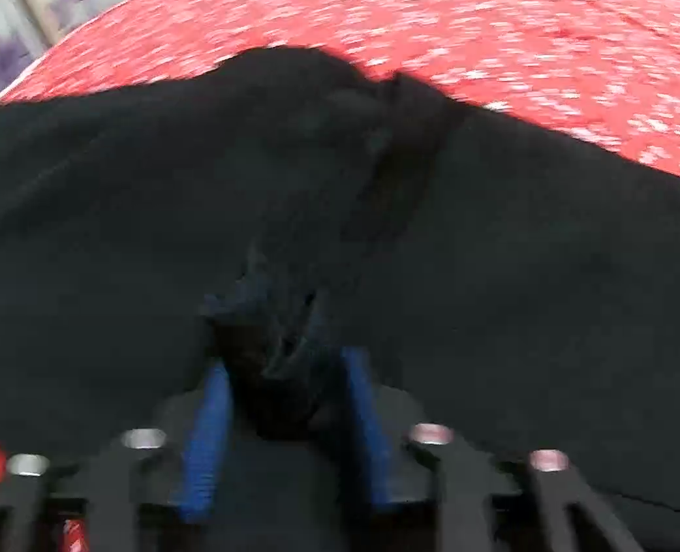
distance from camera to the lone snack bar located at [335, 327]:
Lone snack bar not found
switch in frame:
Nope
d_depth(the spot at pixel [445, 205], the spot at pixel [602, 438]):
5 cm
